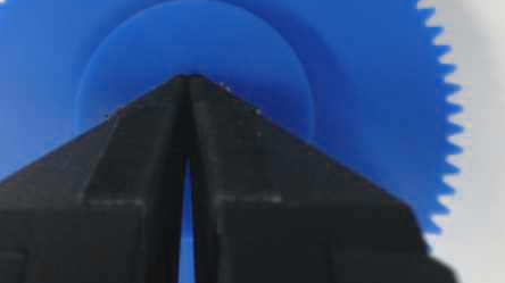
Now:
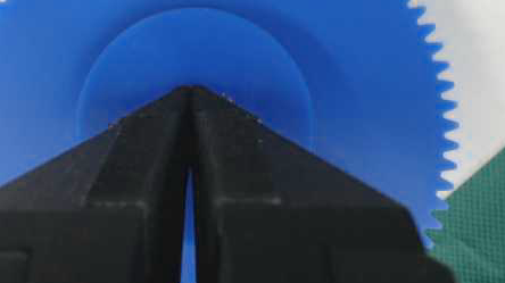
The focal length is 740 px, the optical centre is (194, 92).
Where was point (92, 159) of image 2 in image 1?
on the gripper
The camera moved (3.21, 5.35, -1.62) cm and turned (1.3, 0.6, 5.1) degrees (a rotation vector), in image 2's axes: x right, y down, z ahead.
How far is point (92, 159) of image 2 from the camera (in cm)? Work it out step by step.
In image 1: it moves with the camera, so can't triangulate
Depth by eye ≈ 10.6 cm
